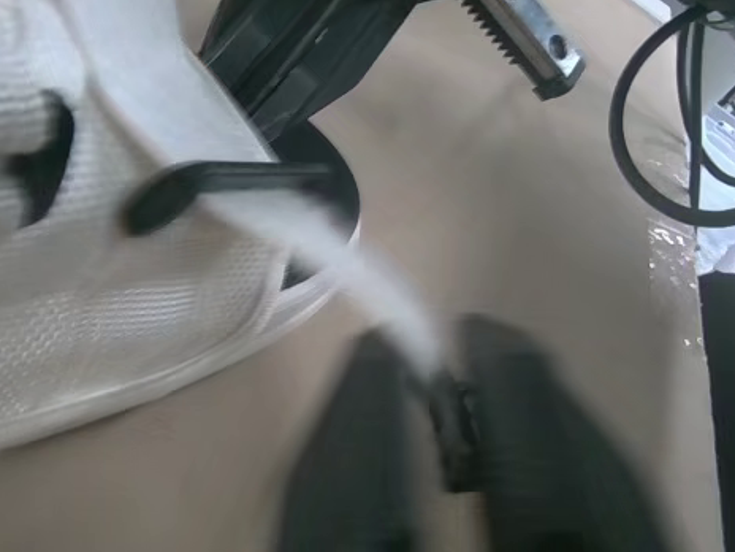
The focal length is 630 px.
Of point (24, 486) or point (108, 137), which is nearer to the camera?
point (108, 137)

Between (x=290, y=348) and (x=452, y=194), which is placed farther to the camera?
(x=452, y=194)

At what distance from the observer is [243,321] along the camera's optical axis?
12.3cm

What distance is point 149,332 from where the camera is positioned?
0.340 feet

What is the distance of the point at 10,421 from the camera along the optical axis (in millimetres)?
97

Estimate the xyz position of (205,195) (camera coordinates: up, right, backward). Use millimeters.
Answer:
(10, -21, -83)

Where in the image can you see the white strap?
(363, 275)

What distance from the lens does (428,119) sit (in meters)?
0.255

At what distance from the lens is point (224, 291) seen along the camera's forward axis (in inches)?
4.37

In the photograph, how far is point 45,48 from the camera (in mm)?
75

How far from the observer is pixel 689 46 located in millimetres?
292

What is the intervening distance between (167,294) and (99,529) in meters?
0.046

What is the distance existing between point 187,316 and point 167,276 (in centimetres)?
1.3

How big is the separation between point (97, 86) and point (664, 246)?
25.5 cm

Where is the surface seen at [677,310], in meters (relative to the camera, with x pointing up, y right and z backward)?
(-0.013, 0.123, -0.244)

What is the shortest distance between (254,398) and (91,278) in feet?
0.196

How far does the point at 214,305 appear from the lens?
0.368 feet

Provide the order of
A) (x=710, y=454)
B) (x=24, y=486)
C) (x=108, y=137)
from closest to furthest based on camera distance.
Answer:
(x=108, y=137), (x=24, y=486), (x=710, y=454)
